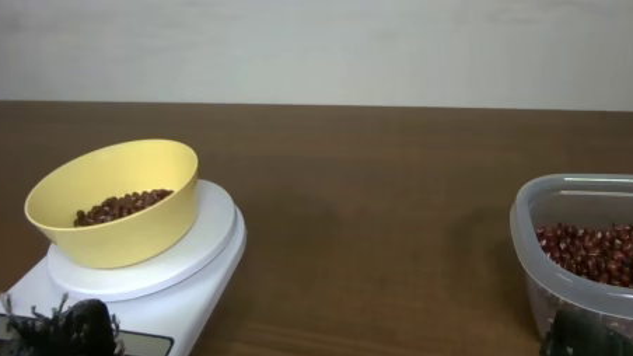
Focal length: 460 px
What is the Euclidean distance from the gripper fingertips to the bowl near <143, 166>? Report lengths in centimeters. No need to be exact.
33 cm
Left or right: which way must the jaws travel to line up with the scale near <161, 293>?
left
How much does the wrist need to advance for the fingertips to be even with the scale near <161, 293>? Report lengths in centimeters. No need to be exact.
17 cm
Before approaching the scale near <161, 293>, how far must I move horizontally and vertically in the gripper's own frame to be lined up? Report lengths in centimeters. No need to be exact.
left: 12 cm / down: 14 cm
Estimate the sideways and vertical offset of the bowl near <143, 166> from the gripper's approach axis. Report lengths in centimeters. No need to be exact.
left: 16 cm / down: 9 cm
